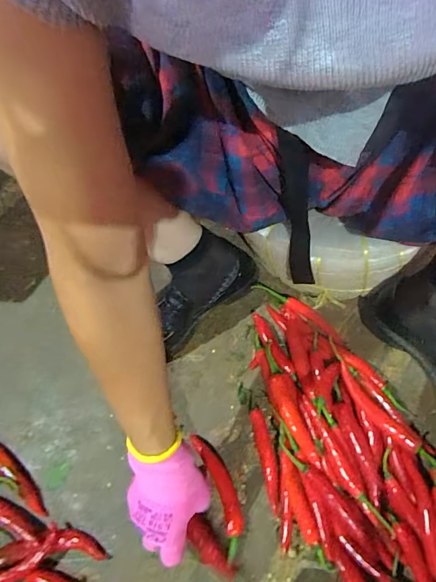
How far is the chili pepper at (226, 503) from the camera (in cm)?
51.3
